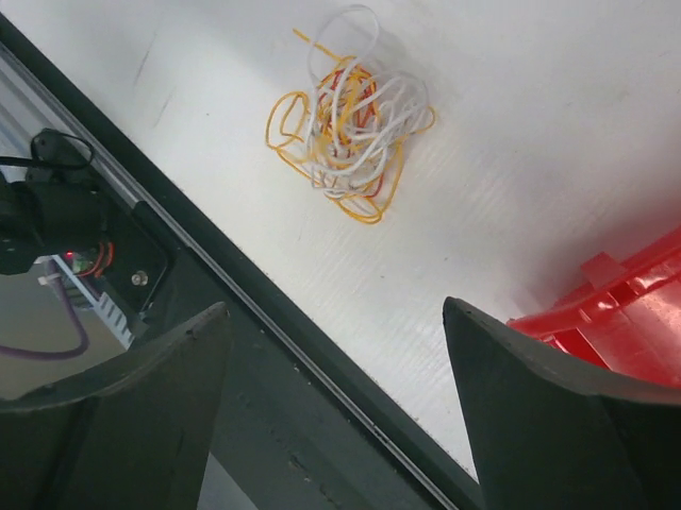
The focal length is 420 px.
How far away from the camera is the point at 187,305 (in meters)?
0.356

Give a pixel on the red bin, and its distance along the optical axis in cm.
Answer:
(628, 307), 16.5 cm

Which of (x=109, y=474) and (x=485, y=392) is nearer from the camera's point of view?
(x=109, y=474)

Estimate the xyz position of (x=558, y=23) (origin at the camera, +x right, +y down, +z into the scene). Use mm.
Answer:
(118, -130, 225)

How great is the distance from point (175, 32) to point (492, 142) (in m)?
0.263

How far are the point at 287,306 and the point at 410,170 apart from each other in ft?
0.451

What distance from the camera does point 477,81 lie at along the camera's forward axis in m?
0.245

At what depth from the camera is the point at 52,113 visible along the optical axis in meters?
0.399

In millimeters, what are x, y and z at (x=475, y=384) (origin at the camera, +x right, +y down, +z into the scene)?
(38, 35, 118)

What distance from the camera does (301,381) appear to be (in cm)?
31.9

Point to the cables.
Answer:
(345, 117)

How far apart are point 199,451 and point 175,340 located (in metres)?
0.034

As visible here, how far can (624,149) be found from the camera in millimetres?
220

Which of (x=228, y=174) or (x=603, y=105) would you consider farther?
(x=228, y=174)

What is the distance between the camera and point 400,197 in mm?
272

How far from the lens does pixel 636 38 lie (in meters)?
0.212

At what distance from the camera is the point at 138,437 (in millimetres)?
81

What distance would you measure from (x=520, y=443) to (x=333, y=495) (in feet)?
0.896

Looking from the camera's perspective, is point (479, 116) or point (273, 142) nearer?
point (479, 116)
